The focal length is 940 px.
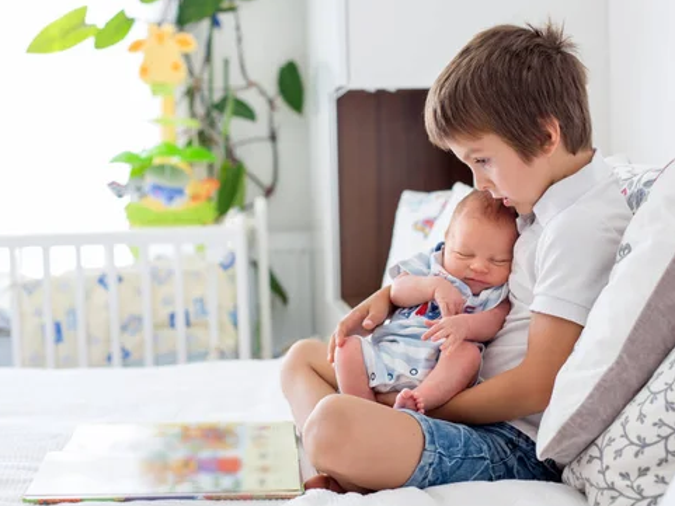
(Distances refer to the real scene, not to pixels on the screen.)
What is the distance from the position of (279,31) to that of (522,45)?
214 centimetres

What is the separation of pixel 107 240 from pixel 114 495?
1391 mm

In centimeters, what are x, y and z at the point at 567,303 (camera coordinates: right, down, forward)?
(26, 6, 107)

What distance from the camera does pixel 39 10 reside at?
10.0ft

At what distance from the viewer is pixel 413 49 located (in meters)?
2.18

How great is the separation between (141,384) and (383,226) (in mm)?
1097

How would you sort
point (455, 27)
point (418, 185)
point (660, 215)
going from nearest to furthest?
point (660, 215), point (455, 27), point (418, 185)

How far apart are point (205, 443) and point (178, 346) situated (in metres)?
1.21

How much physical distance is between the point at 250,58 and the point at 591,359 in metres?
2.42

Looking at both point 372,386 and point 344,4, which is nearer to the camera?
point 372,386

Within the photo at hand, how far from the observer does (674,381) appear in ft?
2.87

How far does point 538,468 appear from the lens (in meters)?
1.16

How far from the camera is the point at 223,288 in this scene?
258 cm

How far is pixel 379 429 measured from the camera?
107 cm

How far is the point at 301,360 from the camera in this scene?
1.38m

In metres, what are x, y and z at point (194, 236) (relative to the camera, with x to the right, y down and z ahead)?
(-0.37, -0.04, 2.41)

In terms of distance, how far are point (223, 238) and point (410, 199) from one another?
1.75 ft

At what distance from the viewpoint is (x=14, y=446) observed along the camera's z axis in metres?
1.29

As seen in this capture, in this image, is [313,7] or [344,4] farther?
[313,7]

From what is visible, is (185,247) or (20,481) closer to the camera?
(20,481)

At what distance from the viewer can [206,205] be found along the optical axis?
285 centimetres

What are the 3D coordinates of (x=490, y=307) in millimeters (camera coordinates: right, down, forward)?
(204, 73, 1246)

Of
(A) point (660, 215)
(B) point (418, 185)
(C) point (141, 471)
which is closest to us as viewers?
(A) point (660, 215)
